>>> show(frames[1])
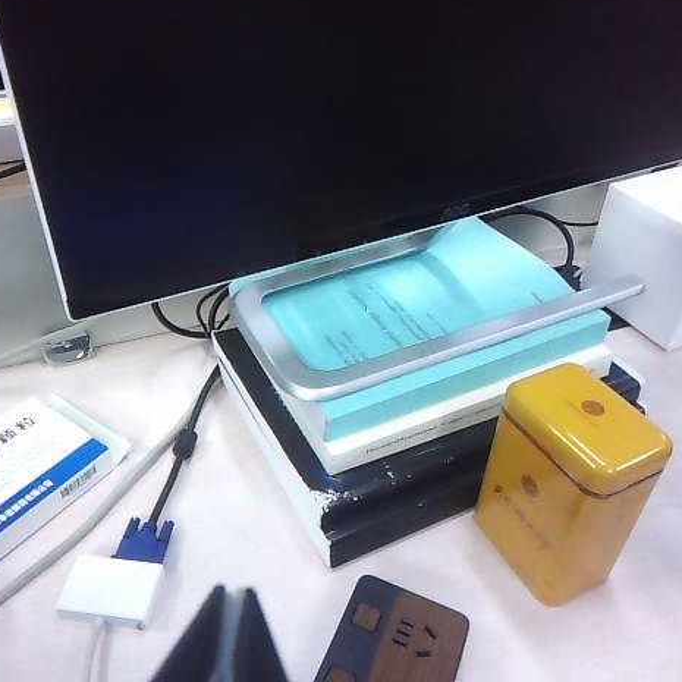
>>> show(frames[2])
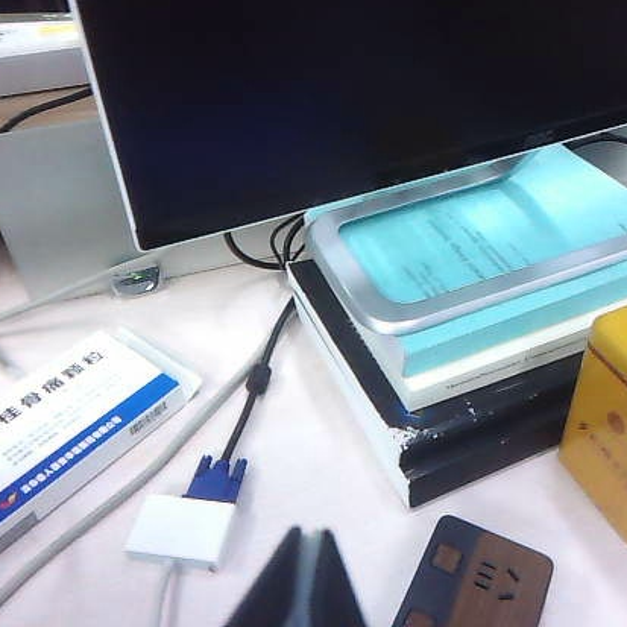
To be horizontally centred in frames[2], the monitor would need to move left.
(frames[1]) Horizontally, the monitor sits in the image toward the left.
